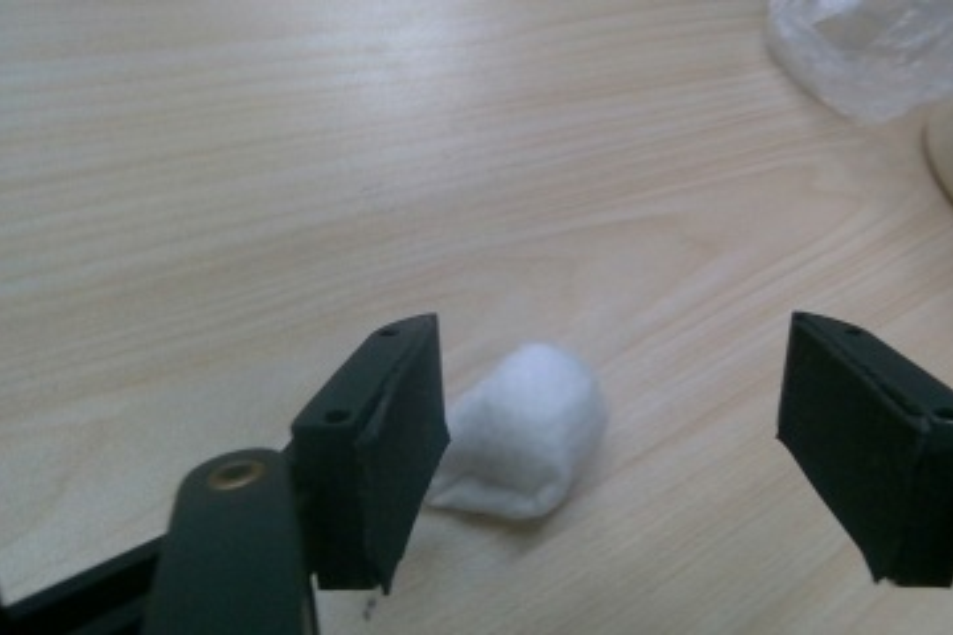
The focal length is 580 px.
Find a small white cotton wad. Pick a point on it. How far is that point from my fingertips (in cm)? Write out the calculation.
Where the fingertips would meet: pixel (607, 356), depth: about 11.4 cm
Small white cotton wad: pixel (528, 427), depth: about 12.2 cm
Forward = object depth - fingertip depth = 12.2 - 11.4 = 0.8 cm
Right of the fingertips: about -1.6 cm
Down from the fingertips: about 1.6 cm
Total distance = sqrt(forward^2 + right^2 + down^2) = sqrt(0.8^2 + (-1.6)^2 + 1.6^2) = 2.4 cm
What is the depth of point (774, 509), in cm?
15.5
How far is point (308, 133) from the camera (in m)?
0.186
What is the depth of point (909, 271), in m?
0.218
